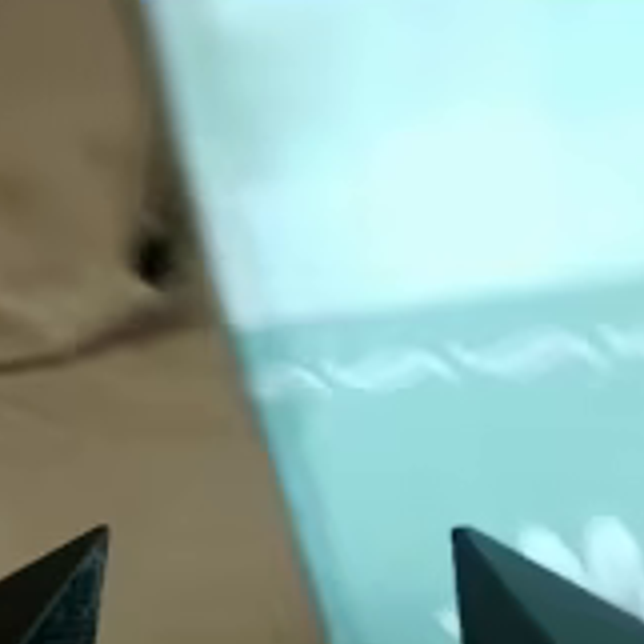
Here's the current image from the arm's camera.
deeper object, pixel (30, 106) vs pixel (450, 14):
Pixel (30, 106).
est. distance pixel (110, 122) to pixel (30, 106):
2.5 cm.
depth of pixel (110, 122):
25.1 cm.
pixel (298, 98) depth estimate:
23.6 cm.
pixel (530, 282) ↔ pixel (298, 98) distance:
7.6 cm.
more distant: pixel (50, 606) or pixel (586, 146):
Pixel (586, 146).
